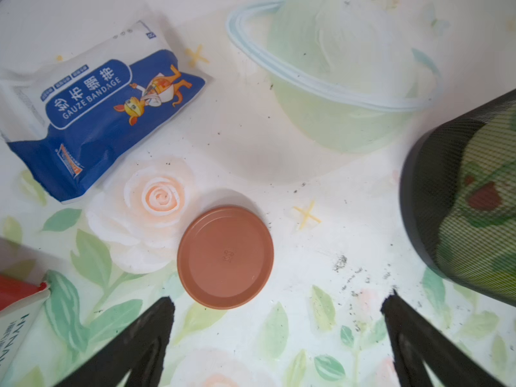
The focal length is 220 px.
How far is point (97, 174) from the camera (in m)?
0.171
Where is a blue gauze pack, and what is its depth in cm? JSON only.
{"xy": [94, 104], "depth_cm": 15.7}
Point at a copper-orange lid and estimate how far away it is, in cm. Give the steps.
Position in the image: (225, 254)
Endpoints: (177, 257), (273, 257)
Apparent size = 273 - 177 = 96 px
Physical size ≈ 7.8 cm
Distance from the camera = focal length × physical size / apparent size = 220 × 7.8 / 96 = 17.9 cm
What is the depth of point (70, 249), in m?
0.173
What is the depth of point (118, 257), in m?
0.180
